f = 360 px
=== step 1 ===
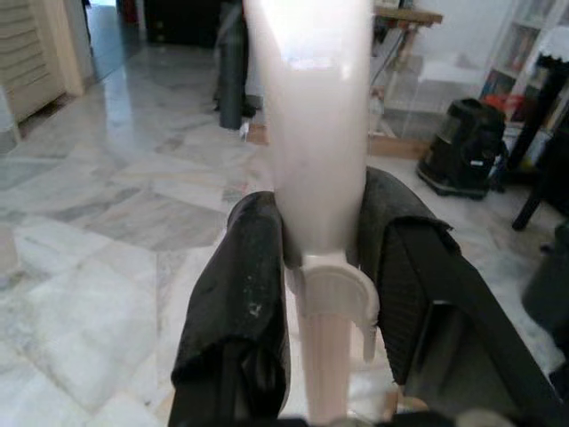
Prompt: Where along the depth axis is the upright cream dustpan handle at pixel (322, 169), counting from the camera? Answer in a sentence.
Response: Its depth is about 7.3 centimeters.

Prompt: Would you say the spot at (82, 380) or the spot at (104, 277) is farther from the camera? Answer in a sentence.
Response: It would be the spot at (104, 277).

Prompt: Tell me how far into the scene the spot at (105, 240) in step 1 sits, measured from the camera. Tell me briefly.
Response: 121.5 centimeters from the camera.

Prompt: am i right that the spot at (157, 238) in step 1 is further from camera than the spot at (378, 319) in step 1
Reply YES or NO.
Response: YES

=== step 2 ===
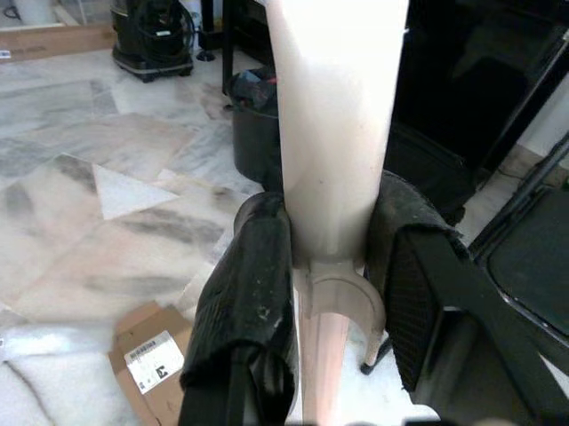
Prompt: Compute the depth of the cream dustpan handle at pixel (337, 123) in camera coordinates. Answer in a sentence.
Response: The camera is 6.6 centimeters from the cream dustpan handle at pixel (337, 123).

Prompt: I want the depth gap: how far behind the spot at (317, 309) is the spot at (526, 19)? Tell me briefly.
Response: Around 72.2 centimeters, I think.

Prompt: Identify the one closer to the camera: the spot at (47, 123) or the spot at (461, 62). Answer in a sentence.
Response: The nearer one is the spot at (461, 62).

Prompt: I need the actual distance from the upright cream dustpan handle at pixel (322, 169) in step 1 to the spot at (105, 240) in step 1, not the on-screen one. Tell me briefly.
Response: Estimated: 130.4 centimeters.

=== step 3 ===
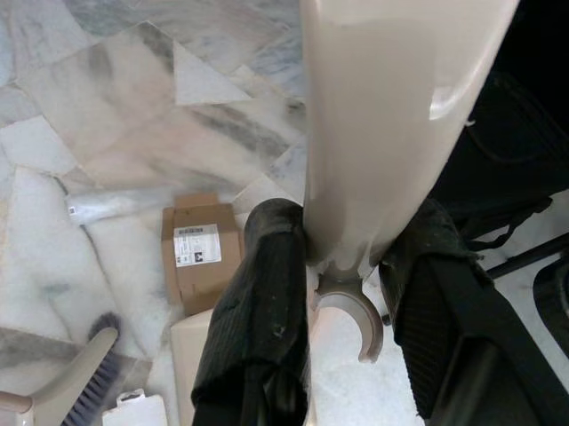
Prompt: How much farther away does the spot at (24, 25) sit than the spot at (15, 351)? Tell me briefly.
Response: About 33.9 centimeters.

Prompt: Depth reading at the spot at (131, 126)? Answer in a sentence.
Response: I'd say 91.6 centimeters.

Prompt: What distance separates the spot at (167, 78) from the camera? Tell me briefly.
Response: Roughly 100.9 centimeters from the viewpoint.

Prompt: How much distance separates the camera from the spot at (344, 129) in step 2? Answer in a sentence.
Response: It's about 6.6 centimeters away.

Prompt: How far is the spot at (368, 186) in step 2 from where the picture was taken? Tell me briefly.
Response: Around 7.5 centimeters.

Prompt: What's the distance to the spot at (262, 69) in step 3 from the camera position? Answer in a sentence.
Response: It's roughly 110.0 centimeters from the lens.

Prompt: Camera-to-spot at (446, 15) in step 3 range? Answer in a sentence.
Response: It's 6.7 centimeters away.

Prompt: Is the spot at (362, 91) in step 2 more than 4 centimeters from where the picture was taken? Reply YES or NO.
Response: YES

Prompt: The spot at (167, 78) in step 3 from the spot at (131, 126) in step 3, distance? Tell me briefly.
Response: Close to 19.4 centimeters.

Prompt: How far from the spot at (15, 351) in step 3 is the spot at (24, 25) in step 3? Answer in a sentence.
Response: That's roughly 87.2 centimeters.

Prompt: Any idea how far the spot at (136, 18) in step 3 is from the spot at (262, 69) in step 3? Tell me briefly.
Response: Straight line: 41.3 centimeters.

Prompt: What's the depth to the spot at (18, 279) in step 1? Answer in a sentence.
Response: The camera is 104.8 centimeters from the spot at (18, 279) in step 1.

